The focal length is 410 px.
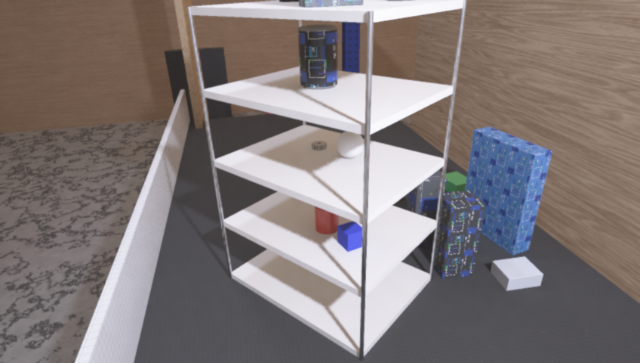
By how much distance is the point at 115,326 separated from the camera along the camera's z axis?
70.9 cm

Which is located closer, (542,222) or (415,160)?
(415,160)

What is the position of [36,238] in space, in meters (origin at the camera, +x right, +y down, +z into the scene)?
(-1.659, 0.334, 2.374)

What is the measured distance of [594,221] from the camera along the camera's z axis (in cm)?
123.8

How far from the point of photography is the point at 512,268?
0.950m

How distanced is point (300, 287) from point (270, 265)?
116mm

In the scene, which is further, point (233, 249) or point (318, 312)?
point (233, 249)

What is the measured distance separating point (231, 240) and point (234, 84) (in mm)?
487

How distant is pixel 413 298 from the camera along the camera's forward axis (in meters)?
0.915

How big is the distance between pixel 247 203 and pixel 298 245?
540mm

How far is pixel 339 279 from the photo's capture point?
0.735 metres

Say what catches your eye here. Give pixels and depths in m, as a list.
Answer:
- cylinder [325,221]: 0.852 m
- box [516,273]: 0.933 m
- can [318,56]: 0.742 m

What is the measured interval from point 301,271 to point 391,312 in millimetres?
244

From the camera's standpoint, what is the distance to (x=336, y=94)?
73.3 centimetres

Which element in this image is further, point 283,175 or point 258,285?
point 258,285

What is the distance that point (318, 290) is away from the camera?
0.929 metres

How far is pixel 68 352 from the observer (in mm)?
1626

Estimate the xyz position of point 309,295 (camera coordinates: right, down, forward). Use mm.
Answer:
(-25, 257, 916)
